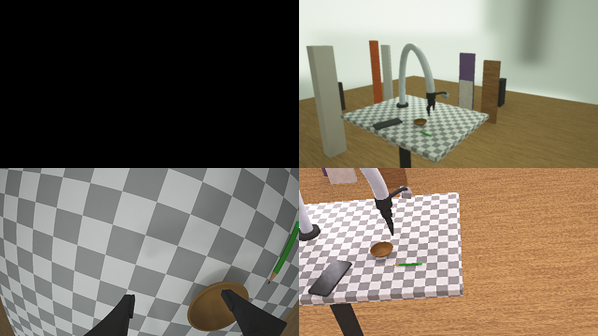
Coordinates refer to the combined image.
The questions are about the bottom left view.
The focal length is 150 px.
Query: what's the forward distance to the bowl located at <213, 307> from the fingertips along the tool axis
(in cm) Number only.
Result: 4.7
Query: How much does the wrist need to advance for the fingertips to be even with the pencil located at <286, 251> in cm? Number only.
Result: 4.2
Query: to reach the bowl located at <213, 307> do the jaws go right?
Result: Yes
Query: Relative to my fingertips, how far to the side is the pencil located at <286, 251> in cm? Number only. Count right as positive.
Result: +15.8
